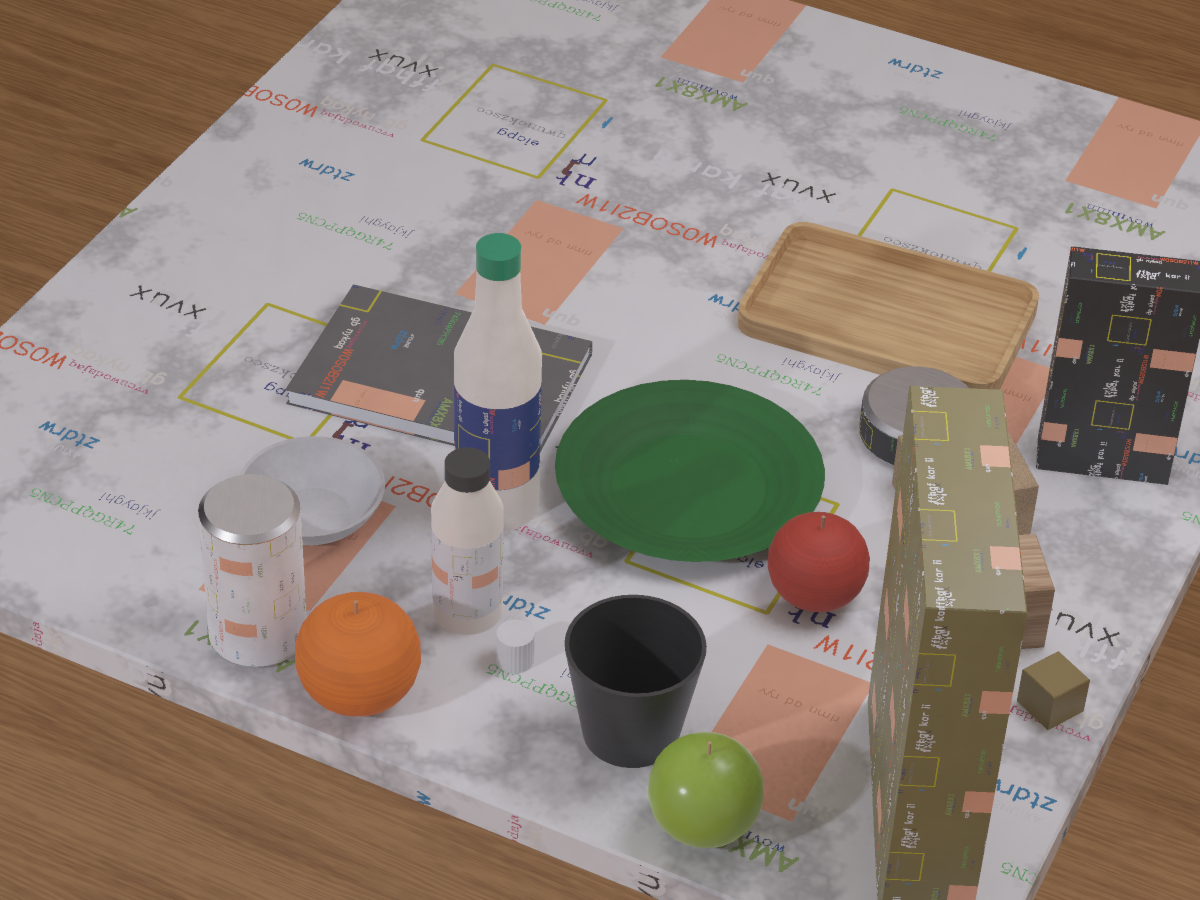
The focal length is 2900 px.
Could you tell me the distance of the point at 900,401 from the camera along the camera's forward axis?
2.11 m

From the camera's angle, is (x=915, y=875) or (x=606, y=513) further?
(x=606, y=513)

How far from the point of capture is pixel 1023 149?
7.885 feet

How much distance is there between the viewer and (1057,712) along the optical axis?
1.91 meters

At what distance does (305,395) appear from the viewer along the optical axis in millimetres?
2128

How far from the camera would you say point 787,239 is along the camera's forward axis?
2283 mm

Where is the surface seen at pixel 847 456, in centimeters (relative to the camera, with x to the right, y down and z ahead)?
(18.0, 0.5, 211.4)

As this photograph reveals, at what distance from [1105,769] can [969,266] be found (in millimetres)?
798

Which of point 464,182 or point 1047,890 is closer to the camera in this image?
point 464,182

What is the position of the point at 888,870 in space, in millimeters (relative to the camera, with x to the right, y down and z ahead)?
(175, 255, 1755)

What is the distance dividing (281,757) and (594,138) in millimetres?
786

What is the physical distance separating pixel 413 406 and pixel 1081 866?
0.99 m

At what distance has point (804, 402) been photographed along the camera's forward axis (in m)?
2.16

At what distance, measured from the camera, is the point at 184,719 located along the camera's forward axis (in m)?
2.89

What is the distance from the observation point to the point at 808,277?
2.26 m

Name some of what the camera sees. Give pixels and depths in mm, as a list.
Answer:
- can (252, 569): 1873 mm
- cup (633, 663): 1911 mm

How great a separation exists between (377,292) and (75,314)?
0.23 meters
